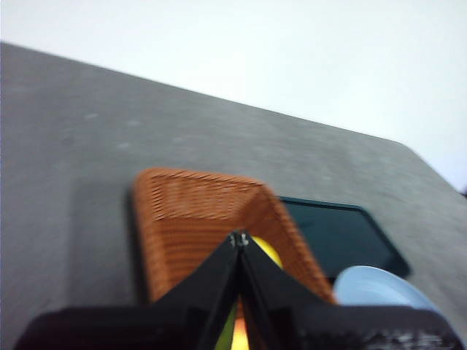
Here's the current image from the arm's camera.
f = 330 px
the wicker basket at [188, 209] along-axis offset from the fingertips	28 centimetres.
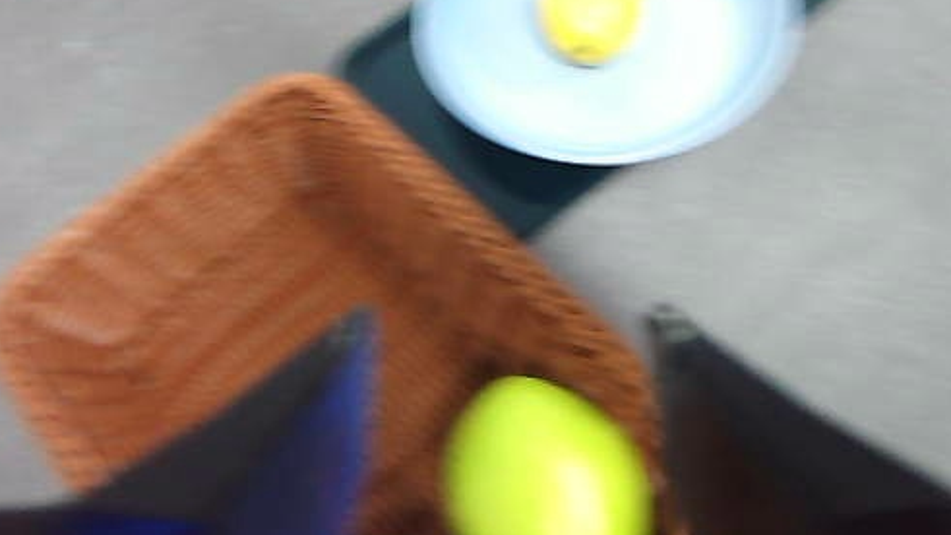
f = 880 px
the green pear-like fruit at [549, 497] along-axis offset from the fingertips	13 centimetres.
